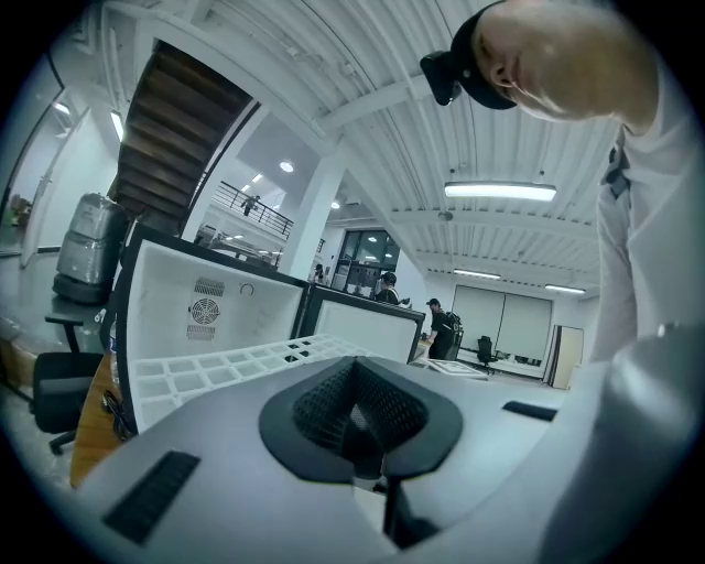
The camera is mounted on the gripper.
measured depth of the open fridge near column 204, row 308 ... 15.7 inches
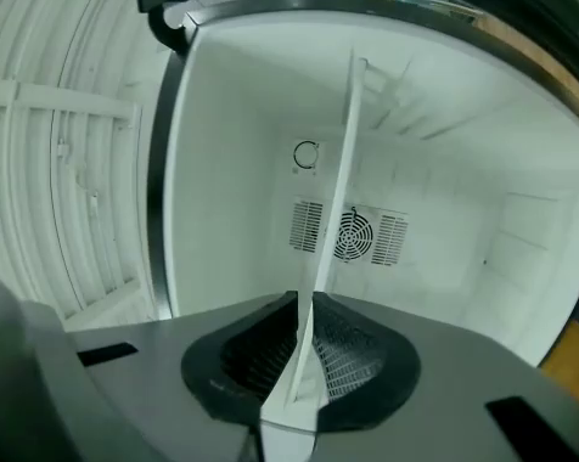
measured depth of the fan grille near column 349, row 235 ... 11.7 inches
